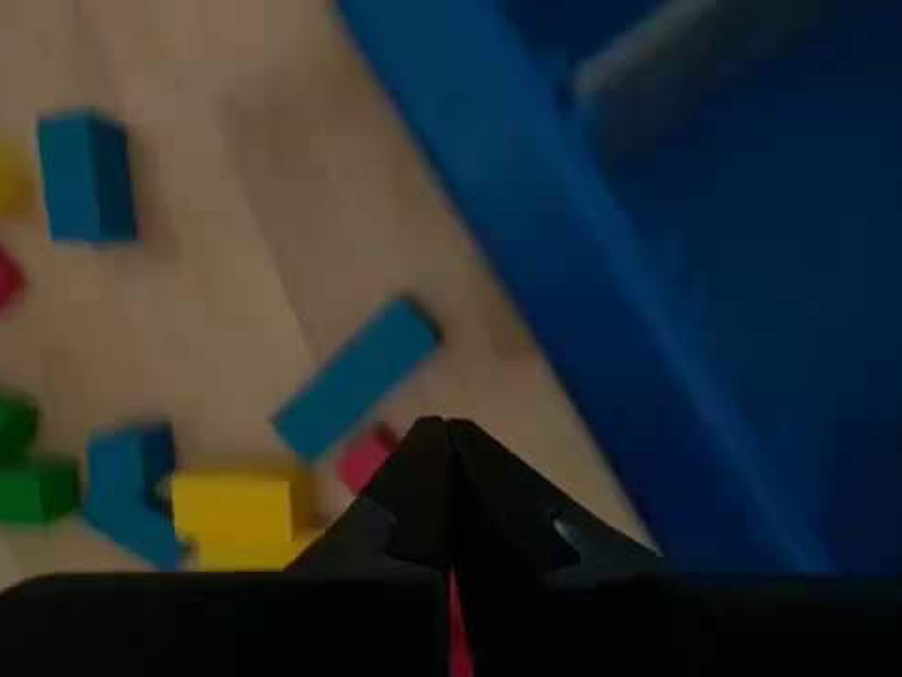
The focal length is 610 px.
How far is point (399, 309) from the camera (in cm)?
28.0
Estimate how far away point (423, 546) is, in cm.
6.4
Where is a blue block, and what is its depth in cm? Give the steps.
Position in the image: (395, 339)
Edges: (291, 445), (421, 314)
Size in the image = √((421 - 291)² + (445 - 314)²) = 185 px
Real size ≈ 8.8 cm
Depth = focal length × real size / size in the image = 610 × 8.8 / 185 = 29.0 cm
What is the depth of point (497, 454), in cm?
8.9
